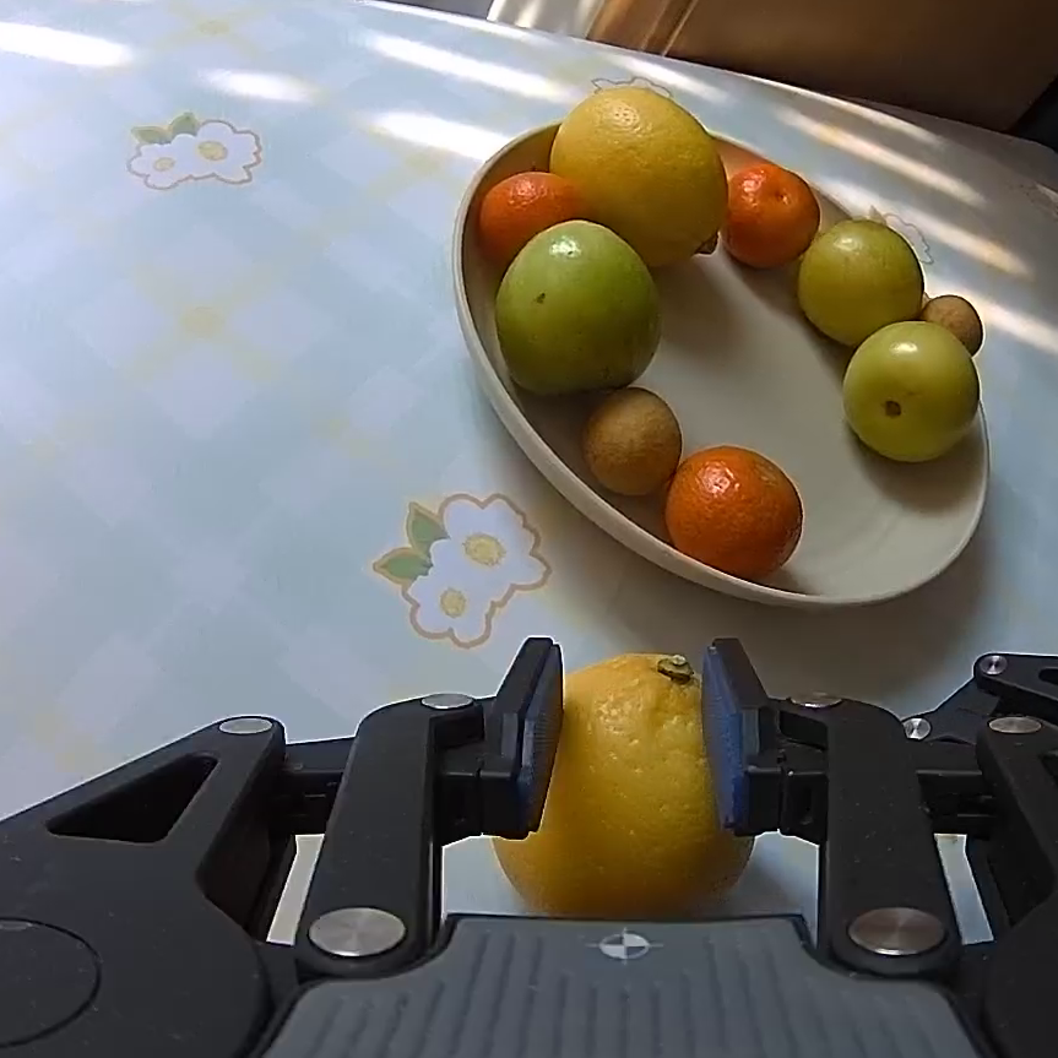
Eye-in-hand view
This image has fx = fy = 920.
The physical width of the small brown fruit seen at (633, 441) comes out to 2.6 cm.
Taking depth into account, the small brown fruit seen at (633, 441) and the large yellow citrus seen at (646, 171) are 9.0 cm apart.
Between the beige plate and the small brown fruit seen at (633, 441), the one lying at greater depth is the beige plate.
